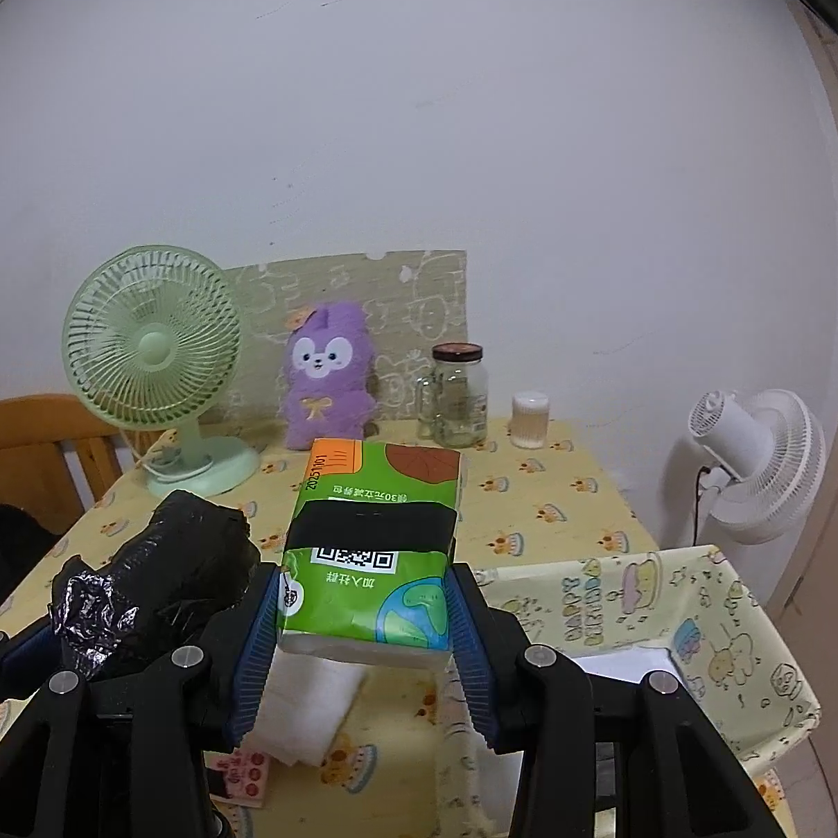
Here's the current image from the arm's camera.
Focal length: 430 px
**what is distance of the plush toy at [329, 353] to the camera
(in cm)**
Approximately 58.9 cm.

**Order the yellow cartoon-print fabric box at [687, 604] and the tissue pack at [371, 532] by distance to the camera: which is closest?**
The tissue pack is in front.

**Can the hand, opened 10 cm, get around the tissue pack at [371, 532]?**
yep

